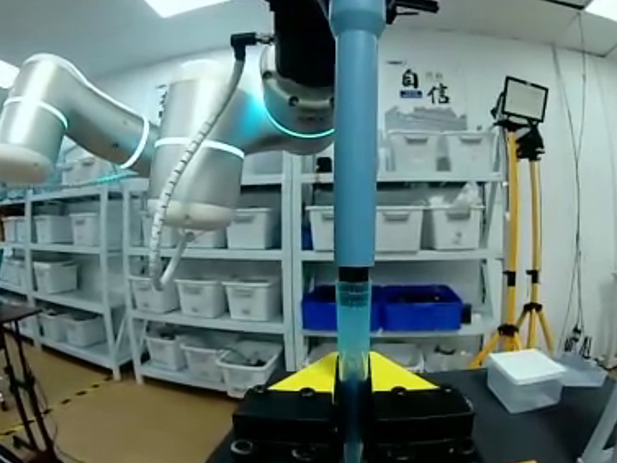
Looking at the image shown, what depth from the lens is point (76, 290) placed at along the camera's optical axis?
2.625 metres

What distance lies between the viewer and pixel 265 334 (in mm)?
2215

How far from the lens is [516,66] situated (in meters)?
2.109

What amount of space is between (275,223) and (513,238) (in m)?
1.337

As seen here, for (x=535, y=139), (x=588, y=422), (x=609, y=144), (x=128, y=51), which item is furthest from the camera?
(x=128, y=51)

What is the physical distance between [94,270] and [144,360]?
1.099 m

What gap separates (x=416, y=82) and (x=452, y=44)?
0.472m

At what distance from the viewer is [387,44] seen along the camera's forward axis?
2309mm

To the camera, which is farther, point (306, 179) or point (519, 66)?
point (519, 66)

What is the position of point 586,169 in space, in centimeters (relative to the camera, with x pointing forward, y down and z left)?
(198.8, -48.8, -211.4)

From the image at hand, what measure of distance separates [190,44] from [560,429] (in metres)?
3.216

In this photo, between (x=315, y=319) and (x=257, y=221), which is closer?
(x=315, y=319)

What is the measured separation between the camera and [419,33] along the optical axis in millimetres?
2261

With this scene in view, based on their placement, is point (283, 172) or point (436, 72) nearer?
point (283, 172)

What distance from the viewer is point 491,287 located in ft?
6.782

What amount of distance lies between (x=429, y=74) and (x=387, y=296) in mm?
1628

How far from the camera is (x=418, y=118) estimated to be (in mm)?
2246

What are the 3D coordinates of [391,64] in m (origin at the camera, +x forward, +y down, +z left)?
(2.300, -1.245, -0.588)

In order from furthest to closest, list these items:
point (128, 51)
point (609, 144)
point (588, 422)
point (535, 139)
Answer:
point (128, 51) → point (609, 144) → point (535, 139) → point (588, 422)

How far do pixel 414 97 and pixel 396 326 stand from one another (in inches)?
62.90

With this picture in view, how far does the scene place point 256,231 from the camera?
1960 mm

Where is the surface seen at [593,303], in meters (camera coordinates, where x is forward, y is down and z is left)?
(1.947, 0.573, -2.164)

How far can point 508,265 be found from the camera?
5.073 feet
